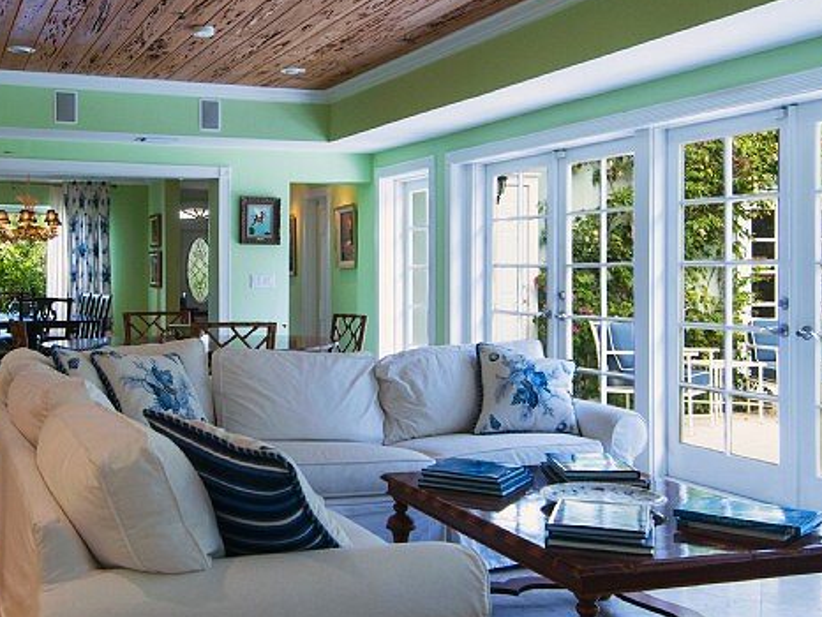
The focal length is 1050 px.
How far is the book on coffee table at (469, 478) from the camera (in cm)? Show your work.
Edge pixels: (422, 469), (532, 485)
Actual span ≈ 34.2 cm
Apparent span = √((532 − 422)² + (485 − 469)²) = 111 px
Depth = focal length × actual span / apparent span = 1050 × 34.2 / 111 = 323.5 cm
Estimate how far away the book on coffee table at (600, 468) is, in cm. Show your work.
Edge pixels: (541, 469), (642, 472)
Actual span ≈ 32.9 cm
Apparent span = √((642 − 541)² + (472 − 469)²) = 101 px
Depth = focal length × actual span / apparent span = 1050 × 32.9 / 101 = 342.0 cm
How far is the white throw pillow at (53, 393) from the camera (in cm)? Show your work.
Edge pixels: (15, 428), (96, 387)
Actual span ≈ 25.0 cm
Apparent span = √((96 − 15)² + (428 − 387)²) = 91 px
Depth = focal length × actual span / apparent span = 1050 × 25.0 / 91 = 288.5 cm
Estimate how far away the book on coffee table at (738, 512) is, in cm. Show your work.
Edge pixels: (673, 505), (821, 526)
Actual span ≈ 39.2 cm
Apparent span = √((821 − 673)² + (526 − 505)²) = 149 px
Depth = focal length × actual span / apparent span = 1050 × 39.2 / 149 = 276.2 cm
